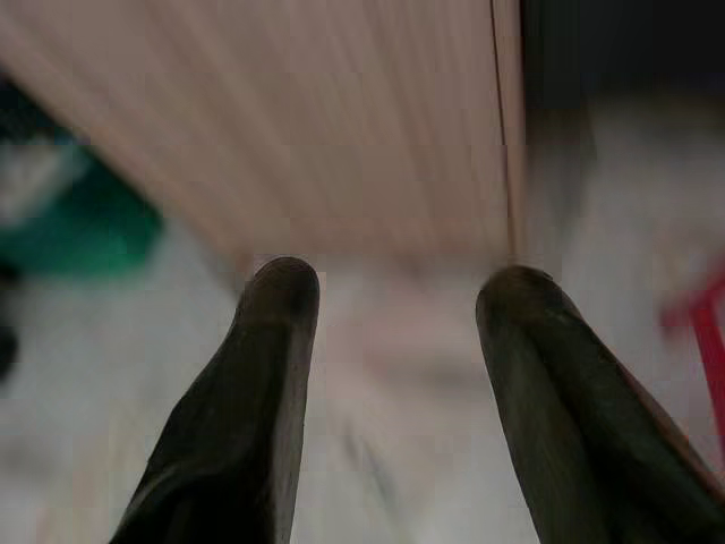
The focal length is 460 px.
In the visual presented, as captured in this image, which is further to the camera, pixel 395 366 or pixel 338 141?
pixel 395 366

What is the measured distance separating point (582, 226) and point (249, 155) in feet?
1.882

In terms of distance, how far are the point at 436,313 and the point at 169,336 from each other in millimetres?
521

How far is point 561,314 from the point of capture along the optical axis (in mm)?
77

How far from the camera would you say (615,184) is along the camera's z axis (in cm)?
82.3

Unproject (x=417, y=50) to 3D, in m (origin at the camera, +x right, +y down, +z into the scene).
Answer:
(0.056, -0.228, 0.475)

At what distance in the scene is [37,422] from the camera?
91.4 centimetres

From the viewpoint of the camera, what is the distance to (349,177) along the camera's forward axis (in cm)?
69.6

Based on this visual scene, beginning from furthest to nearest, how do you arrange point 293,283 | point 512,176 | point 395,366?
point 395,366 → point 512,176 → point 293,283

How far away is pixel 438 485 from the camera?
66.2 cm

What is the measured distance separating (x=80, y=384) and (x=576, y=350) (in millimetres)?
1062

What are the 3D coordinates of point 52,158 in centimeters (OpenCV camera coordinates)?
(-60.8, -22.2, 90.2)

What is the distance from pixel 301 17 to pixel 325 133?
170 mm

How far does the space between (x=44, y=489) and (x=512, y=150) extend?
98.8 centimetres

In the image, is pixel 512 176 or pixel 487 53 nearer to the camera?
pixel 487 53

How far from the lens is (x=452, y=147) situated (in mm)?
596

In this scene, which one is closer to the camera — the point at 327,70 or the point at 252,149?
the point at 327,70

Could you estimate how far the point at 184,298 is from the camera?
0.939 m

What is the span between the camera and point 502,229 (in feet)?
2.522

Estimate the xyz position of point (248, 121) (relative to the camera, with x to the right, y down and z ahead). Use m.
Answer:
(-0.155, -0.202, 0.623)

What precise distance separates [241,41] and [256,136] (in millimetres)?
154

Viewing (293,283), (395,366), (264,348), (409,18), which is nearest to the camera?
(264,348)

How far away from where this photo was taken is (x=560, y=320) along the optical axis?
0.075 m
